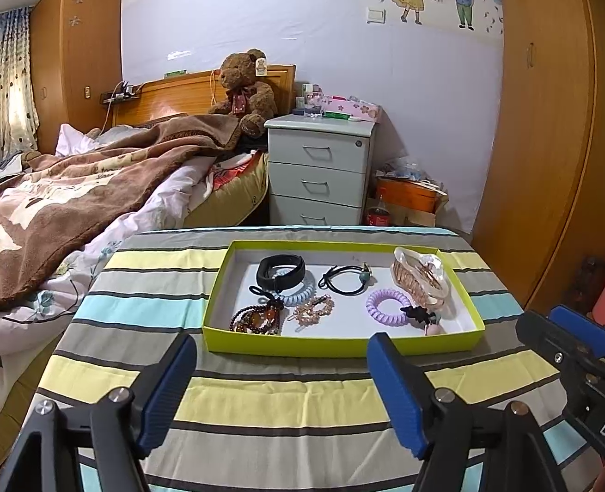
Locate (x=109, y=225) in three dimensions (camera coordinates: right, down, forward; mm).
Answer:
(-444, -54, 549)

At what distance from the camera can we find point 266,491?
14.0 cm

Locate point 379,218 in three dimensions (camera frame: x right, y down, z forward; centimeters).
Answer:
(32.8, -12.1, 118.2)

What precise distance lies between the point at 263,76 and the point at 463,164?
1.07 metres

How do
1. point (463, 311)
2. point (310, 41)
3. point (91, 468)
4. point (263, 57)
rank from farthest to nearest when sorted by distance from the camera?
point (310, 41)
point (263, 57)
point (463, 311)
point (91, 468)

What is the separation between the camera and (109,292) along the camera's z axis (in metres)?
0.30

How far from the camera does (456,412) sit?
6.3cm

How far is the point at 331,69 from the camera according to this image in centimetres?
126.2

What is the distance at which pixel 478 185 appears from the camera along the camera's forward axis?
128.1 cm

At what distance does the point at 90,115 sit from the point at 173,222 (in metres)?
1.73

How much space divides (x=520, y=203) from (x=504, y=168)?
0.888ft

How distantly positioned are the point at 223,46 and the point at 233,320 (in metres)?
1.71

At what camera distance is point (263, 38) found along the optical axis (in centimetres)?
127.1

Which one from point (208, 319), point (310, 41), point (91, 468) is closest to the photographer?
point (91, 468)

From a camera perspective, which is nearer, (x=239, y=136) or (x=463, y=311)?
(x=463, y=311)

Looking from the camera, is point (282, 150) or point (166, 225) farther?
point (282, 150)

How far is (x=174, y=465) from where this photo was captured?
0.480ft

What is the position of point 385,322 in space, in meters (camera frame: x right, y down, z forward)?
(0.088, 0.079, 0.282)

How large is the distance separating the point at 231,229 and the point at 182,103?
1.52 meters

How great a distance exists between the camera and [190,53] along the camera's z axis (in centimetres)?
141.5

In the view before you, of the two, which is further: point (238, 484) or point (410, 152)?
point (410, 152)

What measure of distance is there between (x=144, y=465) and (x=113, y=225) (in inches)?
21.67

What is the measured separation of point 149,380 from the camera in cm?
7.1
